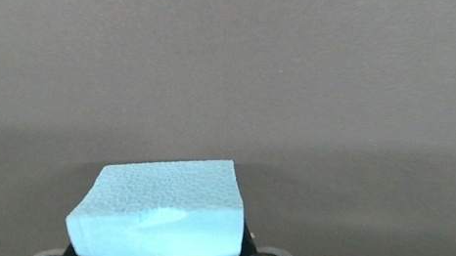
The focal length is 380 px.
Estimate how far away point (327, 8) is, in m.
0.191
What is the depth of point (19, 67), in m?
0.202
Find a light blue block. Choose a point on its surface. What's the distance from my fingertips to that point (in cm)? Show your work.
Where the fingertips would meet: pixel (168, 246), depth ≈ 16.4 cm
Light blue block: pixel (155, 231), depth ≈ 12.7 cm
Forward = object depth − fingertip depth = 12.7 − 16.4 = -3.7 cm
Right of the fingertips ≈ -0.2 cm
Down from the fingertips ≈ -1.9 cm
Distance = √(forward² + right² + down²) = √((-3.7)² + (-0.2)² + (-1.9)²) = 4.2 cm
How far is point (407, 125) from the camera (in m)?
0.196
